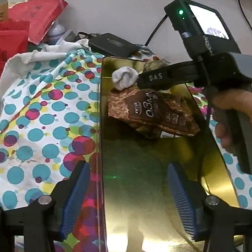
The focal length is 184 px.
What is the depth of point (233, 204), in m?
0.173
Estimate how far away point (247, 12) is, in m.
0.339
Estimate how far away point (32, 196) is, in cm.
17.8
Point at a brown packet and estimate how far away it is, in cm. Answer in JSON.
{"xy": [152, 115], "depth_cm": 25.3}
